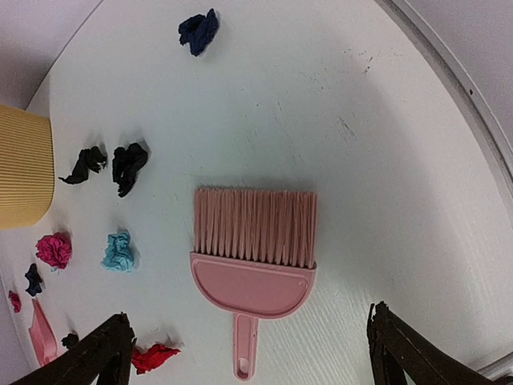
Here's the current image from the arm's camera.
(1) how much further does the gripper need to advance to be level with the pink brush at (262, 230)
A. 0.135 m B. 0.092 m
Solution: A. 0.135 m
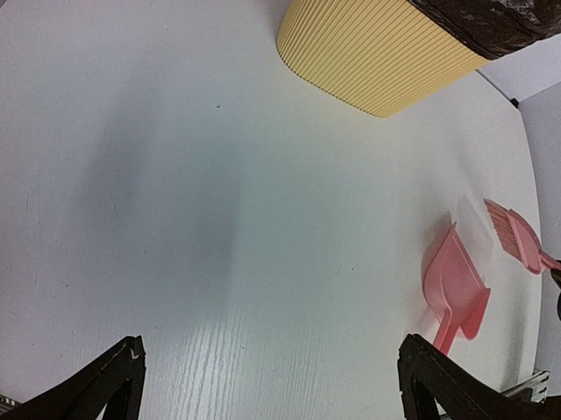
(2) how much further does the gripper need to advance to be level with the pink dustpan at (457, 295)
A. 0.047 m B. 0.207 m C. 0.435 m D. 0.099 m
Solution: B. 0.207 m
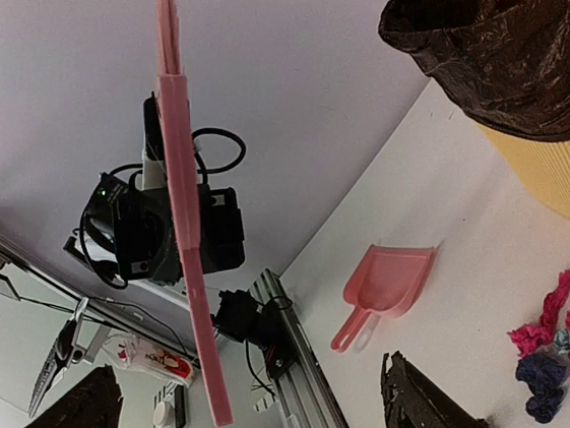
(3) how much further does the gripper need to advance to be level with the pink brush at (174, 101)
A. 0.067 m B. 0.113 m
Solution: A. 0.067 m
